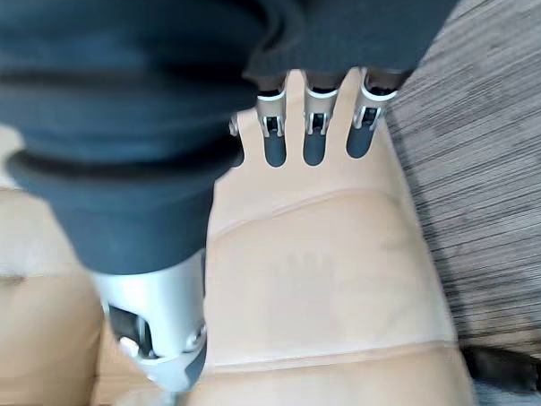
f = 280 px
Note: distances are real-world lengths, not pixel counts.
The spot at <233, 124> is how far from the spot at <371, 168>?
Best guess: 359 mm.
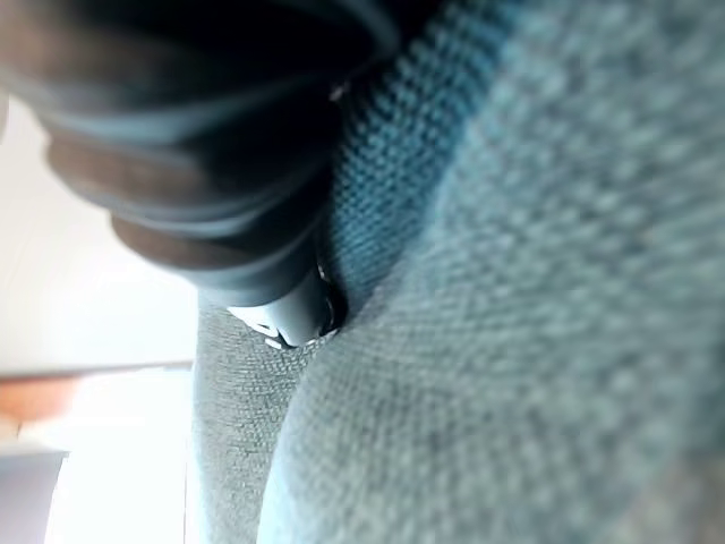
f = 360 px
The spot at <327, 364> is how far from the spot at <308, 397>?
Best guess: 11 mm.
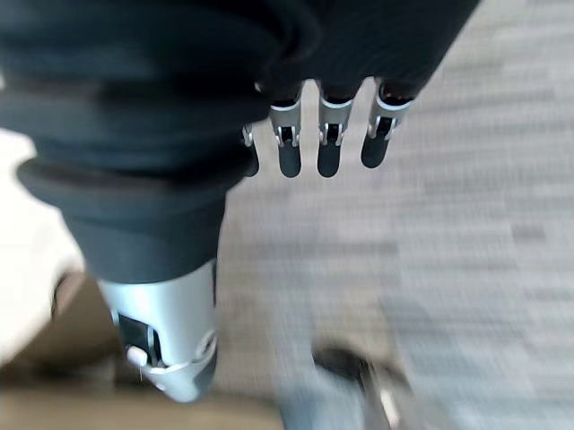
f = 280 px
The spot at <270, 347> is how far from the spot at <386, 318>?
Best guess: 252 mm.
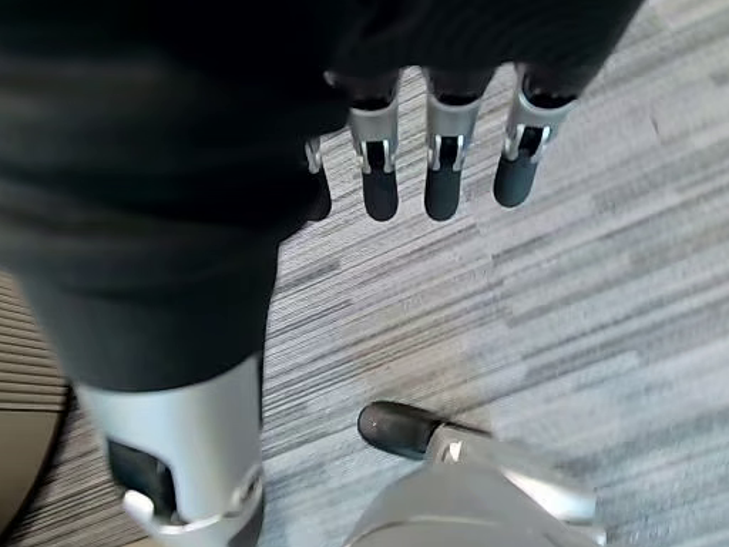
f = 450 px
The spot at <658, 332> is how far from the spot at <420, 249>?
Best guess: 316 mm.
